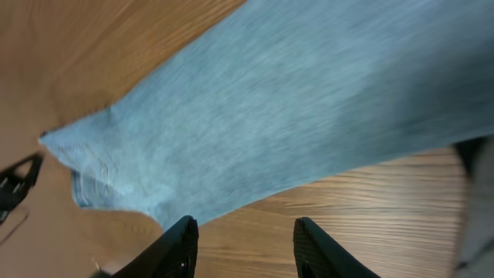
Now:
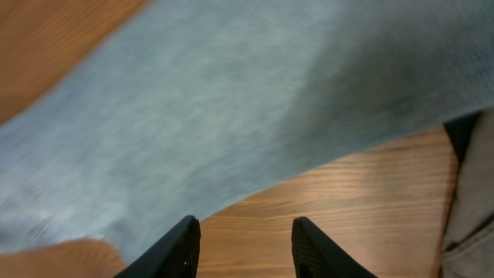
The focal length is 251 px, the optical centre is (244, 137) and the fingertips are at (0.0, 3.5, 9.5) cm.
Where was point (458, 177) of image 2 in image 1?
[469, 198]
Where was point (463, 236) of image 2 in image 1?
[470, 257]
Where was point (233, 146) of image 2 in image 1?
[267, 147]
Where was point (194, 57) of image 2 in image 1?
[244, 71]
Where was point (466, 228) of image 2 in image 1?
[474, 248]
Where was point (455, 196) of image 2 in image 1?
[466, 217]
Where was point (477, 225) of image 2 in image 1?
[481, 248]
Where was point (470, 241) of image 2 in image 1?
[477, 263]
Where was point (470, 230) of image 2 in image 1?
[476, 251]
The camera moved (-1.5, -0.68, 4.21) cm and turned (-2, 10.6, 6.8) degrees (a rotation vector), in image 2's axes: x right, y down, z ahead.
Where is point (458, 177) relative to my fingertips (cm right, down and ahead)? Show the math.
Match in image 1: (469, 198)
Lens distortion: small
Corrected for the turn = (469, 198) rotated by (2, -10.6, -6.8) degrees = (400, 161)
Shift in x = 400 − 458 = -58 px
Pixels from centre = 400 − 244 = 156 px
Depth = (focal length × move right − pixels from centre × move ahead) ÷ shift = (251 × (-1.5) − 156 × 4.21) ÷ (-58) = (-376.5 − 656.76) ÷ (-58) = -1033.26 ÷ (-58) = 17.8 cm
Right of the camera = (x − centre x) × depth ÷ focal length = (458 − 244) × 17.8 ÷ 251 = 15.2 cm
Down from the camera = (y − centre y) × depth ÷ focal length = (177 − 137) × 17.8 ÷ 251 = 2.8 cm
Offset = (right, down, depth) − fingertips = (15.2, 2.8, 17.8) − (0.0, 3.5, 9.5) = (15.2, -0.7, 8.3) cm
Between the fingers? no
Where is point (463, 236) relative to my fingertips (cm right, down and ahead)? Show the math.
Match in image 1: (470, 257)
Lens distortion: small
Corrected for the turn = (470, 257) rotated by (2, -10.6, -6.8) degrees = (405, 211)
Shift in x = 405 − 463 = -58 px
Pixels from centre = 405 − 244 = 161 px
Depth = (focal length × move right − pixels from centre × move ahead) ÷ shift = (251 × (-1.5) − 161 × 4.21) ÷ (-58) = (-376.5 − 677.81) ÷ (-58) = -1054.31 ÷ (-58) = 18.2 cm
Right of the camera ≈ 16.1 cm
Down from the camera ≈ 7.2 cm
Offset = (right, down, depth) − fingertips = (16.1, 7.2, 18.2) − (0.0, 3.5, 9.5) = (16.1, 3.7, 8.7) cm
Between the fingers? no
